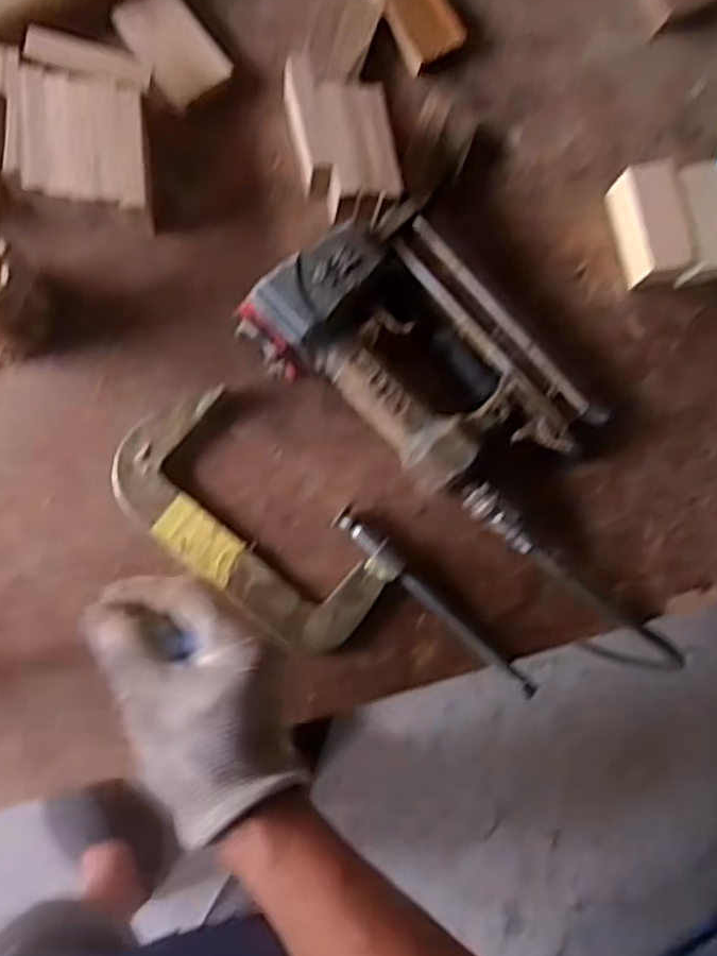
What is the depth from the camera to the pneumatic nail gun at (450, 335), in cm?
54.5
